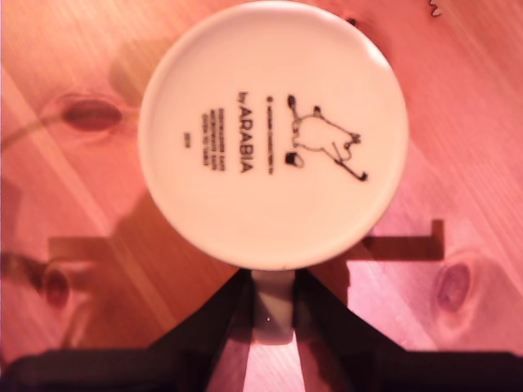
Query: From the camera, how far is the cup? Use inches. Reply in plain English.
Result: The cup has a depth from the camera of 3.8 in.
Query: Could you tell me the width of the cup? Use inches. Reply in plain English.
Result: From the image, the width of the cup is estimated at 2.6 in.
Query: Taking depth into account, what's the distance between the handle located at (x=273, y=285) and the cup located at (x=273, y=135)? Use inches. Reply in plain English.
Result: In the real scene, the handle located at (x=273, y=285) and the cup located at (x=273, y=135) are separated by 1.8 in, point to point.
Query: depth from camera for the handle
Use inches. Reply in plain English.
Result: The distance between the lens and the handle is 4.4 in.
